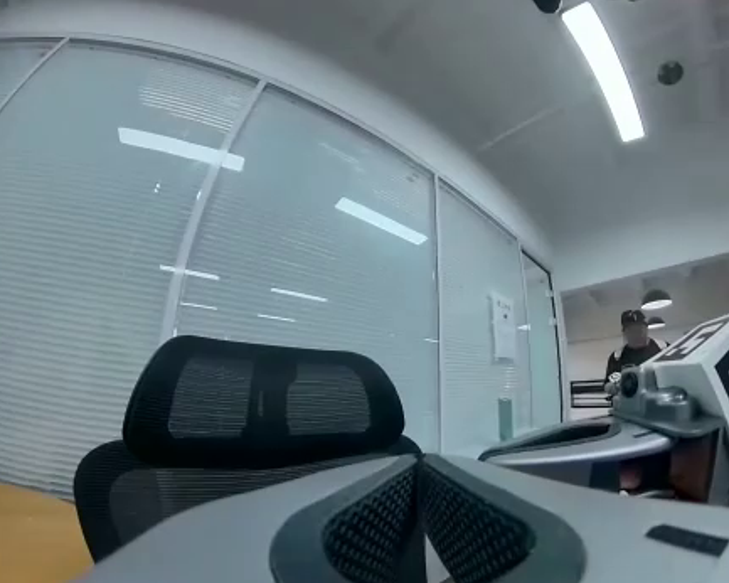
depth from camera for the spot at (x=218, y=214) 81.4 centimeters
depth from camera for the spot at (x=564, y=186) 242.2 centimeters
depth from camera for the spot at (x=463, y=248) 147.2 centimeters
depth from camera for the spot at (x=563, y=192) 247.5 centimeters
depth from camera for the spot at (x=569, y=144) 192.7 centimeters
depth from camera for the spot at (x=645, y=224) 163.5 centimeters
